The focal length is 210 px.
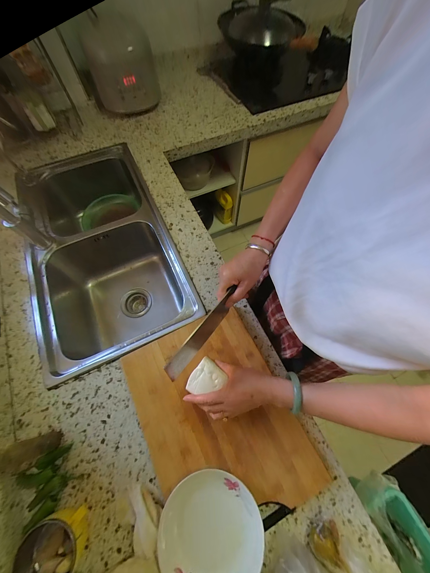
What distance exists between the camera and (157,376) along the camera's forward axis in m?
0.46

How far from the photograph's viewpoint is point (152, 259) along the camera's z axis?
0.80 m

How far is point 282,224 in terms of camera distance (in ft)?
1.25

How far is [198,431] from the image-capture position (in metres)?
0.42

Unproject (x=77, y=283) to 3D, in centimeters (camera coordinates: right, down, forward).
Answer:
(-47.4, -1.1, 72.3)

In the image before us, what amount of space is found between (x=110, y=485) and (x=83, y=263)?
1.959 feet

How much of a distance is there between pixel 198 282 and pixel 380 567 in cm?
64.3

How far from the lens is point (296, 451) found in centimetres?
41.3

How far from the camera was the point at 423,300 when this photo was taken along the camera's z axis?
0.17m

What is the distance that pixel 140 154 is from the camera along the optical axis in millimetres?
759

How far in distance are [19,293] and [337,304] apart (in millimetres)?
734

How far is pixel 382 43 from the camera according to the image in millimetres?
176

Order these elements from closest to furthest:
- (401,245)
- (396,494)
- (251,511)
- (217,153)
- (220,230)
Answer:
(401,245) < (251,511) < (396,494) < (217,153) < (220,230)

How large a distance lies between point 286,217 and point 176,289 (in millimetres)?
483

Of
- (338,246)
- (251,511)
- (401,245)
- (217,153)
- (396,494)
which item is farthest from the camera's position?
(217,153)

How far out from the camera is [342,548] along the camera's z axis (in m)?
0.35

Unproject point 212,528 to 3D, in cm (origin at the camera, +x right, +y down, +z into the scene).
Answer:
(-0.5, 40.6, 35.1)

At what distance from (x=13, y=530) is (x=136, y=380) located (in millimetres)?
301

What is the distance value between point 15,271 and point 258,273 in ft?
2.17

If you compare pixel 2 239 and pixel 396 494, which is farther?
pixel 2 239

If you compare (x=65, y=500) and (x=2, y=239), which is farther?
(x=2, y=239)

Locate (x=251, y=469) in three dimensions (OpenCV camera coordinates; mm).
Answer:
(69, 348, 398)

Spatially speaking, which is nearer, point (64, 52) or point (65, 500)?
point (65, 500)
